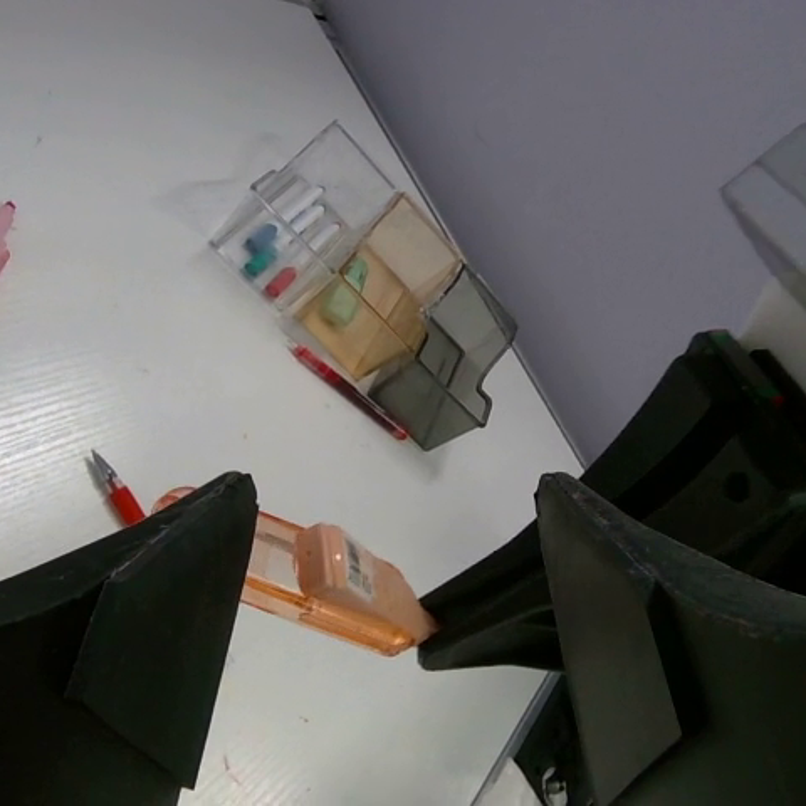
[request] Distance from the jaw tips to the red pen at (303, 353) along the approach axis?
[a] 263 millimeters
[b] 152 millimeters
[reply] a
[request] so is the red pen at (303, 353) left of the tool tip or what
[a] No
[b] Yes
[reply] b
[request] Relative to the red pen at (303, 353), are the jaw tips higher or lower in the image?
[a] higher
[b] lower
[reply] b
